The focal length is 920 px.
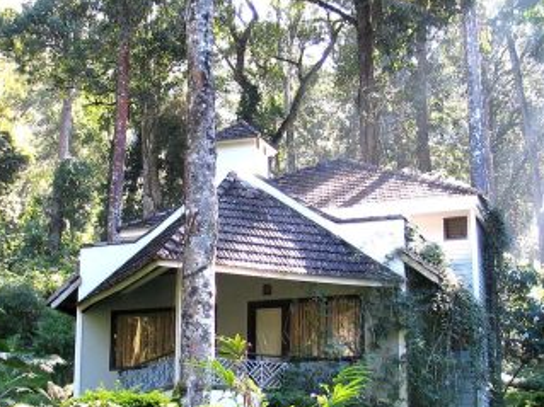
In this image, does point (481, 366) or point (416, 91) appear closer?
point (481, 366)

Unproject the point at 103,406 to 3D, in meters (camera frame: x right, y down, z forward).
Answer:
(-2.25, 2.70, 12.10)

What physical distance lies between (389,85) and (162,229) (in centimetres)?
2192

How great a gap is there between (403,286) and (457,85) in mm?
34143

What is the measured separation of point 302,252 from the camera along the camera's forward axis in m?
17.5

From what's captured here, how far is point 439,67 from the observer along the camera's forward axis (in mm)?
45522

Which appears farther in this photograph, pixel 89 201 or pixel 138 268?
pixel 89 201

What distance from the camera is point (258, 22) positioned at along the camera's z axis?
32.9 metres

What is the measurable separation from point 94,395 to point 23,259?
1789cm

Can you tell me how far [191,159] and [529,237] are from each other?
5093 centimetres

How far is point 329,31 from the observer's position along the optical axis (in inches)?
1356

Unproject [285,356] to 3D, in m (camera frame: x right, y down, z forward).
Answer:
(0.26, 2.97, 17.70)

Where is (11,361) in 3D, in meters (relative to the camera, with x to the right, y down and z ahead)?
(-1.21, 0.73, 4.21)

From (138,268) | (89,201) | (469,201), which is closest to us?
(138,268)

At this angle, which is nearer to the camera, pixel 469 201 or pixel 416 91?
pixel 469 201

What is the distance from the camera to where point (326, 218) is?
18.6 m

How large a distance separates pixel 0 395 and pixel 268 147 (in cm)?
1652

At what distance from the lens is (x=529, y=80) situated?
5434 centimetres

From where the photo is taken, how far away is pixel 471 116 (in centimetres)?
2643

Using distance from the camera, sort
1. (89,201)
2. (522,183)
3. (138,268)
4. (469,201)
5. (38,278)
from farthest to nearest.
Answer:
(522,183) → (89,201) → (38,278) → (469,201) → (138,268)

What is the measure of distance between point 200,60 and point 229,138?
857 cm

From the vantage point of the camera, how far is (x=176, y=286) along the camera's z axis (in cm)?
1793

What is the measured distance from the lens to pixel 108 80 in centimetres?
3043
